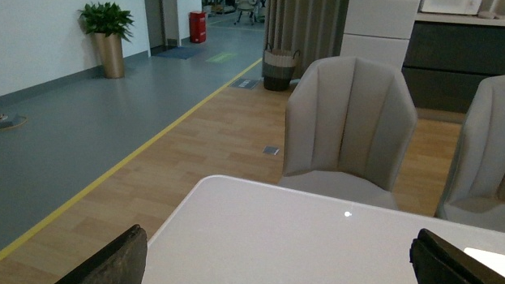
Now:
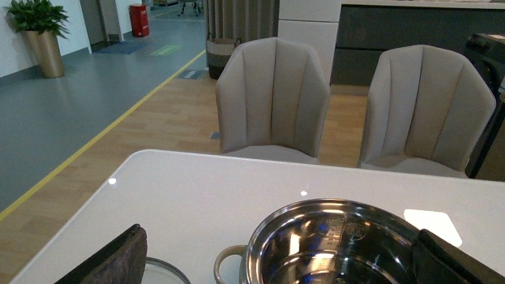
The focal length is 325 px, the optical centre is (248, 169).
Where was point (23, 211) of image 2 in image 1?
[76, 211]
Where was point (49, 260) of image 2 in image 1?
out of view
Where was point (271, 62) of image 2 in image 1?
[349, 82]
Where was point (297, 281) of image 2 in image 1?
out of view
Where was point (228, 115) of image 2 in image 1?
[296, 136]
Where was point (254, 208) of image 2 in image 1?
[349, 268]
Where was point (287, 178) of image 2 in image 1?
[383, 230]
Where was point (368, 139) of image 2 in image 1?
[455, 177]
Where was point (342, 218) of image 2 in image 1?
out of view
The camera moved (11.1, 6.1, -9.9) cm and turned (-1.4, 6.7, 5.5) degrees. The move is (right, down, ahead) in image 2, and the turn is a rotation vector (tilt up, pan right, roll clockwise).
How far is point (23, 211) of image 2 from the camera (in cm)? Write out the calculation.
Match in image 1: (76, 211)
Lens distortion: small
Without the rotation = (76, 211) rotated by (1.4, -6.7, -5.5) degrees = (30, 225)
Disparity in y = 225 - 211 = 14 px
Pixels from centre = 225 - 169 = 56 px
Depth = (focal length * move down - pixels from centre * move ahead) / disparity = (325 * 6.1 - 56 * (-9.9)) / 14 = (1982.5 - (-554.4)) / 14 = 2536.9 / 14 = 181.2 cm
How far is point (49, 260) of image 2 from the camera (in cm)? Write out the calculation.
Match in image 1: out of view, so can't triangulate
Estimated depth ≈ 55.3 cm
